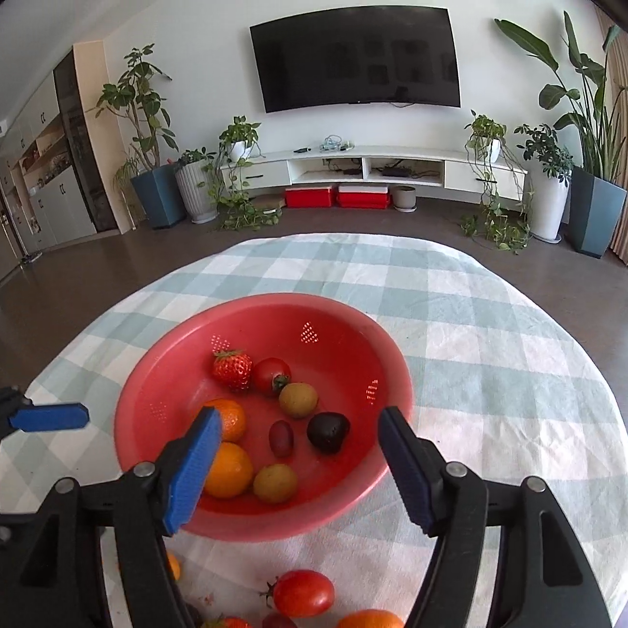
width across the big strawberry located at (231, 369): 31 millimeters.
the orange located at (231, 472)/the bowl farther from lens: The bowl.
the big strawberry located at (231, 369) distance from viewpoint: 224 millimeters.
